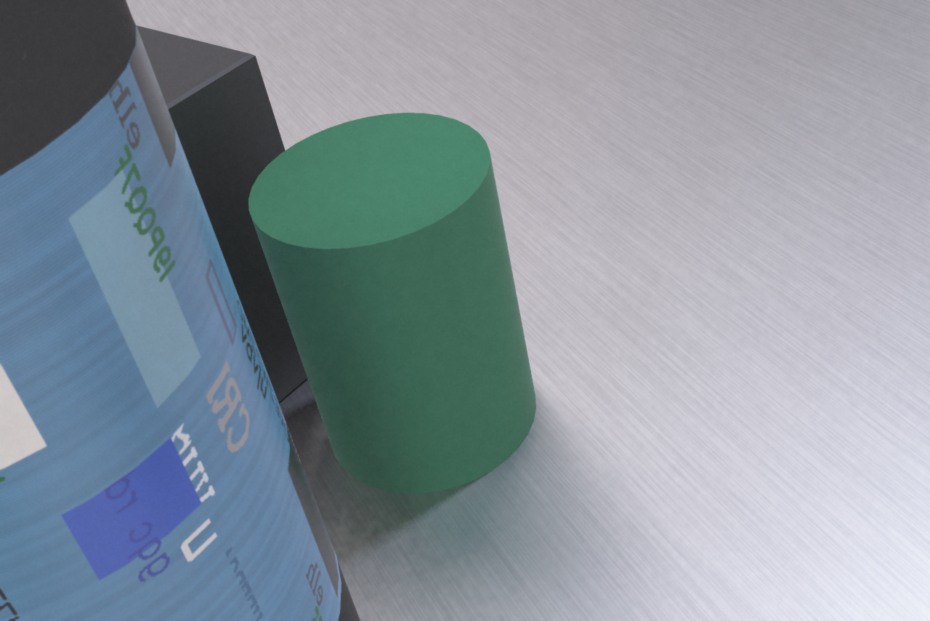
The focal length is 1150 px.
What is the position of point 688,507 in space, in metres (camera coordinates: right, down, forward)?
(0.052, 0.046, 0.265)

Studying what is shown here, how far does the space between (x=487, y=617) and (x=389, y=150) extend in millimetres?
108

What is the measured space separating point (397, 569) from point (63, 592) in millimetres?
121

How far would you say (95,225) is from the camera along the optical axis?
5.40 inches

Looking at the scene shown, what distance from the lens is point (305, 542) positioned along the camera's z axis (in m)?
0.194

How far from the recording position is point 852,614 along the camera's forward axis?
236mm

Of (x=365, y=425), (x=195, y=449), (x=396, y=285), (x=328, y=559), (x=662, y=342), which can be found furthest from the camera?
(x=662, y=342)

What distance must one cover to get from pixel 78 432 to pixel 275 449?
4.4cm

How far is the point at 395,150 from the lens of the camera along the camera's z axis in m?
0.266

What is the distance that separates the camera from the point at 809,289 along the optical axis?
1.044 feet

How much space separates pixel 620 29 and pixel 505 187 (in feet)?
0.383

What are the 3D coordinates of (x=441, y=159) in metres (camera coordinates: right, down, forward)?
(-0.005, -0.034, 0.259)

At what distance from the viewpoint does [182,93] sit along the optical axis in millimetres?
266

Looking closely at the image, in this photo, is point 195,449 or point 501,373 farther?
point 501,373

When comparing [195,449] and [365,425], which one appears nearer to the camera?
[195,449]

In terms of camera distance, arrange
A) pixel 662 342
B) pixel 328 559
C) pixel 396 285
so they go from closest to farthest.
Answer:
pixel 328 559
pixel 396 285
pixel 662 342

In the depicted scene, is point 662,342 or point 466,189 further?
point 662,342

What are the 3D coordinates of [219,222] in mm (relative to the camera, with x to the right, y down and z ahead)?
(-61, -22, 284)

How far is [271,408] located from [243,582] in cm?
2.8

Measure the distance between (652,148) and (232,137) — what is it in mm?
164

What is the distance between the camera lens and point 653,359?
307 mm

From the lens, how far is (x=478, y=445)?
279 mm

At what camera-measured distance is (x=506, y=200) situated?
380 millimetres
